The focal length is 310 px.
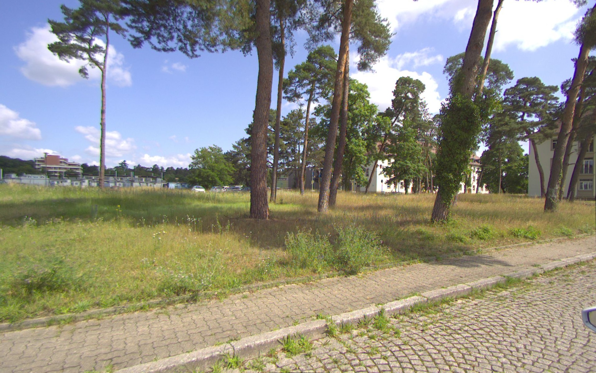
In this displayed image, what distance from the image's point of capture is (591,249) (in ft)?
26.8

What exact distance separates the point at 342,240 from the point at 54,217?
1104 centimetres

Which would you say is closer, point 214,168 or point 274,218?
point 274,218

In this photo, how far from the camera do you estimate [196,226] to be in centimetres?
905

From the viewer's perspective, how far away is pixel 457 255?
22.9 feet

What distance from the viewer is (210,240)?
22.0ft

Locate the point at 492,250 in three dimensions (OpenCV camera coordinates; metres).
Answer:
(4.71, 1.46, 7.49)

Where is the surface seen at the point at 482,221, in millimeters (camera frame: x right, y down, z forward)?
(6625, 1154, 11128)

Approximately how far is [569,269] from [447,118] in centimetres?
513

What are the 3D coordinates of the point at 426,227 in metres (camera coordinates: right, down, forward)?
(3.92, 1.15, 9.49)

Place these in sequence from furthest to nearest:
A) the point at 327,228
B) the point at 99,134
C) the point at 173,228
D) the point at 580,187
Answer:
the point at 580,187 > the point at 99,134 > the point at 327,228 > the point at 173,228

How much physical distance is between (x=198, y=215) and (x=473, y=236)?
32.4ft

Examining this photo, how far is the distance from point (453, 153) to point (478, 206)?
971 centimetres

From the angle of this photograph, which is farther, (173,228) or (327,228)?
(327,228)

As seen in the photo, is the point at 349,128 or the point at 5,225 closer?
the point at 5,225

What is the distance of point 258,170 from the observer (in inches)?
430

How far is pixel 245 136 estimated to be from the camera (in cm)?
4880

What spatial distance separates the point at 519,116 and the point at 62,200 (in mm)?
56259

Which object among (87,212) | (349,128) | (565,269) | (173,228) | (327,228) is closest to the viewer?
(565,269)

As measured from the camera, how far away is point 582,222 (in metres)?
12.7

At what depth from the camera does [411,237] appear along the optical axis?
8.15 metres

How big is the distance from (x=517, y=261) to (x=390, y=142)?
160ft

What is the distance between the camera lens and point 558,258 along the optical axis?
278 inches
